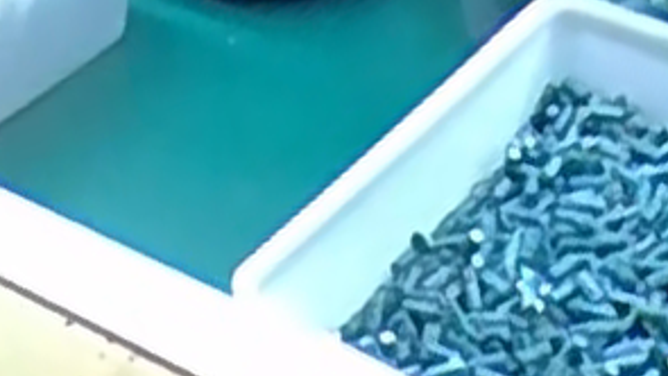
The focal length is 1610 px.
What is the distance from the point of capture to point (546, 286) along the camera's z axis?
0.504m

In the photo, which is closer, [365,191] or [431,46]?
[365,191]

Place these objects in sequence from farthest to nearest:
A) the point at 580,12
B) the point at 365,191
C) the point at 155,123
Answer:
the point at 155,123
the point at 580,12
the point at 365,191

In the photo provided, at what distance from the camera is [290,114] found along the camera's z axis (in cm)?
72.7

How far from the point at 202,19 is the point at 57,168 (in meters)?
0.092

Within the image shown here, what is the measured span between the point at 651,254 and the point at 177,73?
0.836ft

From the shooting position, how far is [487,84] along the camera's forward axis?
53.9 centimetres

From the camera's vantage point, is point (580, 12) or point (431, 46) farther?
point (431, 46)

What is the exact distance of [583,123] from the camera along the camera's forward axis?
0.568m

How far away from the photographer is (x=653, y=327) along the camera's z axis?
1.619ft

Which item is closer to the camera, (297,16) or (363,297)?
(363,297)

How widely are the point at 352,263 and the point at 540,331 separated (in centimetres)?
6.0

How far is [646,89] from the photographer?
57.0cm

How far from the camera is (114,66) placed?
671 millimetres

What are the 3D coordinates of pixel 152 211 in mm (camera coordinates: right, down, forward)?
(-80, 10, 707)

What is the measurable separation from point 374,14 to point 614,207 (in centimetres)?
21.9

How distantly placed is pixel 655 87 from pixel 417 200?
10.9 centimetres

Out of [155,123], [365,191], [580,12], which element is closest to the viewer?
[365,191]

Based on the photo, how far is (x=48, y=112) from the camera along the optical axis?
64.7 cm

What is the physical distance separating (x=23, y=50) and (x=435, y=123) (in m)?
0.188

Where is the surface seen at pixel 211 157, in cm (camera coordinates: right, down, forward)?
(-5.4, -1.4, 71.3)

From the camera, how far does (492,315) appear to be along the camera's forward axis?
49.3 centimetres

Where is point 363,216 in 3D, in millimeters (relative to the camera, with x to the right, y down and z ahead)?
(9, 8, 487)
